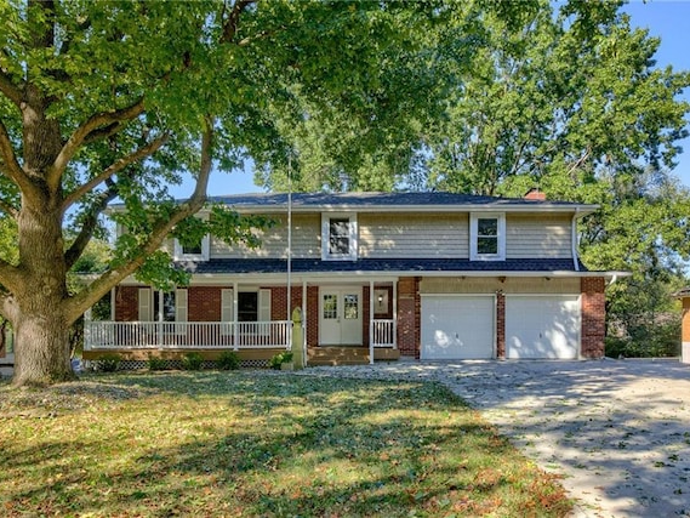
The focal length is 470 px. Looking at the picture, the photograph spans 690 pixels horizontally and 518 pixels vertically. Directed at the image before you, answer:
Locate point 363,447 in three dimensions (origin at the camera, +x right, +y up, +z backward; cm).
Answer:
(22, -227, -566)

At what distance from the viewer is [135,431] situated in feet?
20.6

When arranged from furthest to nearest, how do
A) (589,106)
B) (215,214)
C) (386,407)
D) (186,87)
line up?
(589,106) > (215,214) > (386,407) > (186,87)

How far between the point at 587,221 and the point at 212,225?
19.7m

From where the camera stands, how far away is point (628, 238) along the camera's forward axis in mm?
21298

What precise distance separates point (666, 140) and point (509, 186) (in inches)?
312

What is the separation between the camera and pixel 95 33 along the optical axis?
6.64m

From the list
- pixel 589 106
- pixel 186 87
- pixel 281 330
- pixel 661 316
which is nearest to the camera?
pixel 186 87

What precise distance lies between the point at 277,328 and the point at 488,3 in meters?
10.9

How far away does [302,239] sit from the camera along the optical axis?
54.1 ft

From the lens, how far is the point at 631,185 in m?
24.6

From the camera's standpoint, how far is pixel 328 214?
1626cm

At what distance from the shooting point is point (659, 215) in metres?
21.1

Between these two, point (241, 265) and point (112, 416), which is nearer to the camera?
point (112, 416)

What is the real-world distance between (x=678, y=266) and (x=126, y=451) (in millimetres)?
27366

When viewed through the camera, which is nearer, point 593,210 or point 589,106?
point 593,210

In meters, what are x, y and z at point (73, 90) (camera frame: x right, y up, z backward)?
(-4.30, 2.67, -7.29)

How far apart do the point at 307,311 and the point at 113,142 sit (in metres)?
8.14

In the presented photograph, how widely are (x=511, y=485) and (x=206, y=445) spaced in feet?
11.4

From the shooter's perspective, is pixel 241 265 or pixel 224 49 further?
pixel 241 265

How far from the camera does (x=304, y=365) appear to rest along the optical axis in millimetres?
14182

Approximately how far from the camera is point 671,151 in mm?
23374

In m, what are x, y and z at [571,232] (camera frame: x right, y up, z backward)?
(7.81, 0.92, -16.36)
